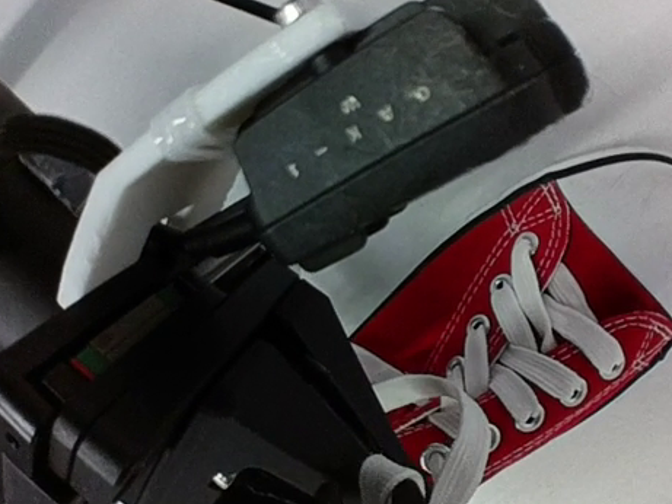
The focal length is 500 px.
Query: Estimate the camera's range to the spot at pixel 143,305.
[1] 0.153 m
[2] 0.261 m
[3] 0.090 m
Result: [3]
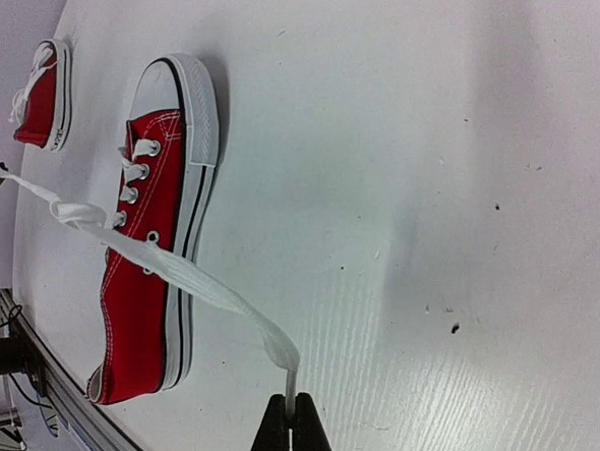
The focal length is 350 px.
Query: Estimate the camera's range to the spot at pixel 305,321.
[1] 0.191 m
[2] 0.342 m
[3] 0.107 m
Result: [1]
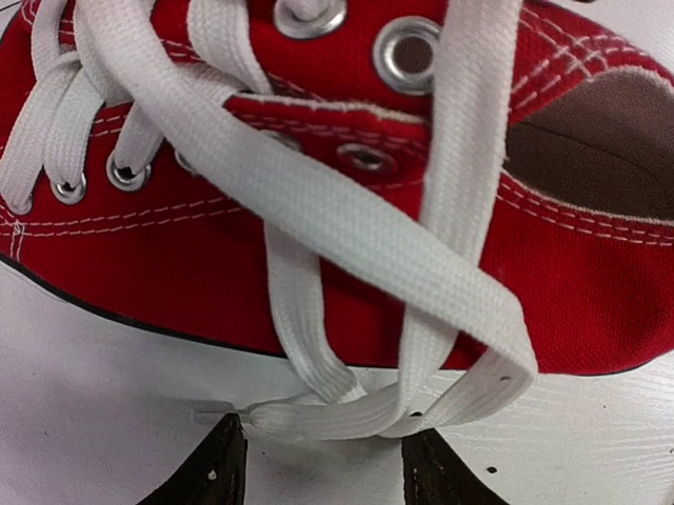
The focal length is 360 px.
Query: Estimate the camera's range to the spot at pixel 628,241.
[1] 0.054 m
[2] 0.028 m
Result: [1]
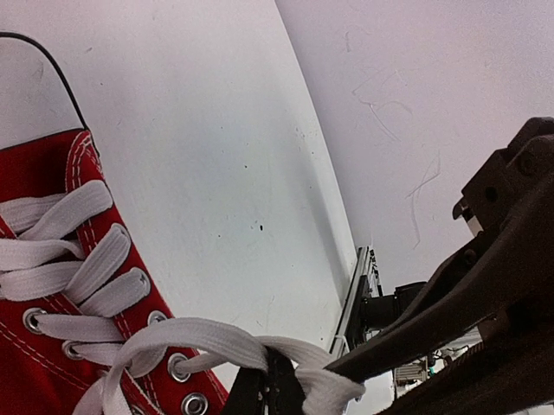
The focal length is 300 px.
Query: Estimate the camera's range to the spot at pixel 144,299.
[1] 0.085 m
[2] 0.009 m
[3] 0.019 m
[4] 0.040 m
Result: [1]
